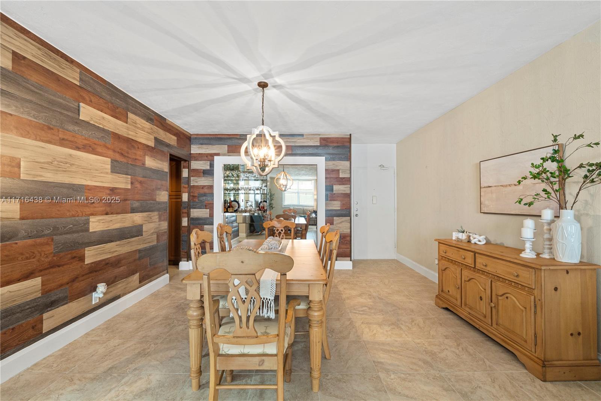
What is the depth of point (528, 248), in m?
2.031
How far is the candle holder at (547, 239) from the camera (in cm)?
205.6
